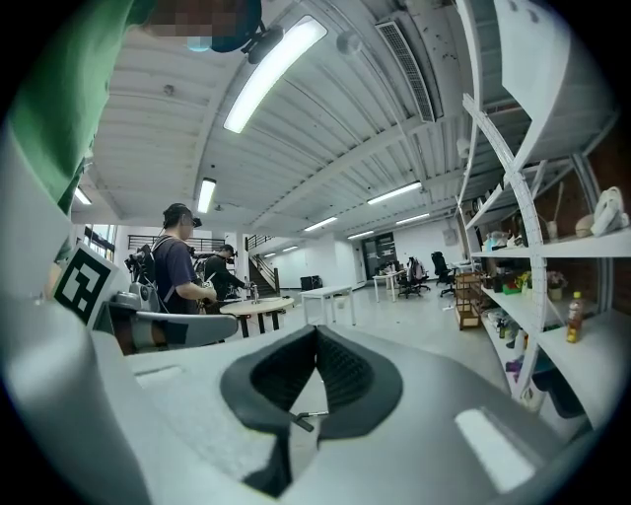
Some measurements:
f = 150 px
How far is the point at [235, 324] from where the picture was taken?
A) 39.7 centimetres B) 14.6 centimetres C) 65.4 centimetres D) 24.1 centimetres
B)

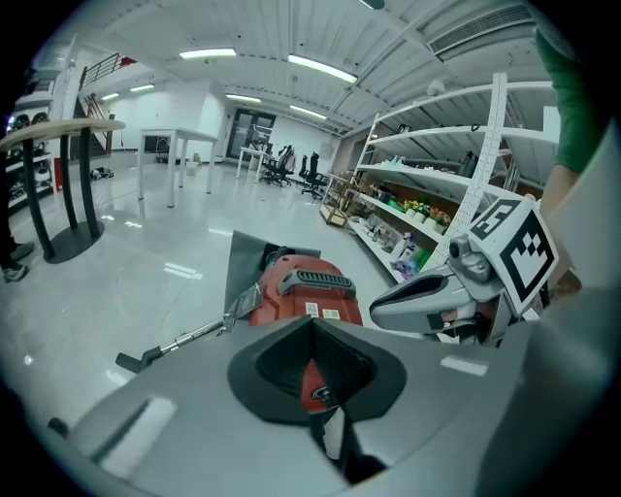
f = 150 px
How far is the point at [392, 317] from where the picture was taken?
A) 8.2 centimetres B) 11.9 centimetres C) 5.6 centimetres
B)

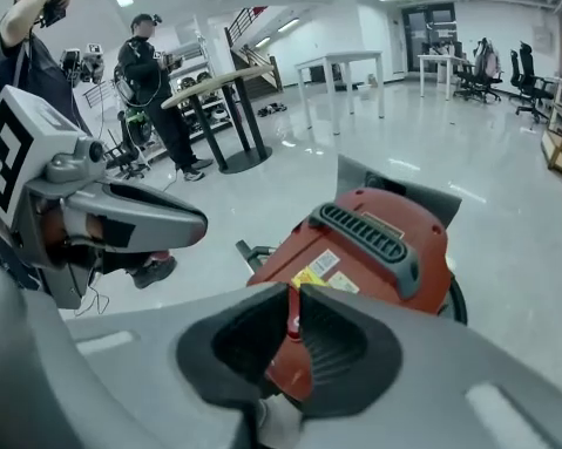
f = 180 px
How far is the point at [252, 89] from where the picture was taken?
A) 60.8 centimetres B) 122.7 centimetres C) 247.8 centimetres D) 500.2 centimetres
D)

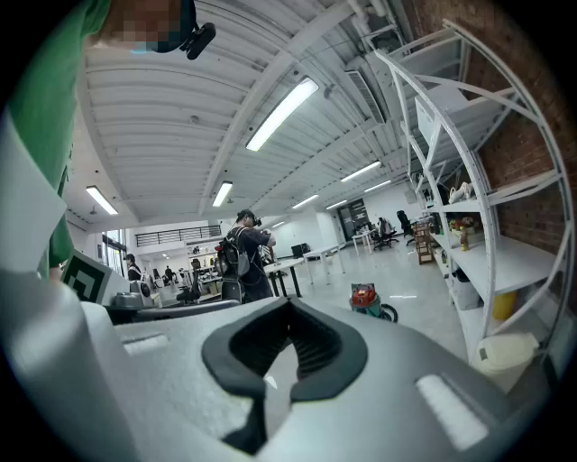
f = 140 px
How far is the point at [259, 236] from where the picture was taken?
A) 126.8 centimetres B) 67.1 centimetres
A)

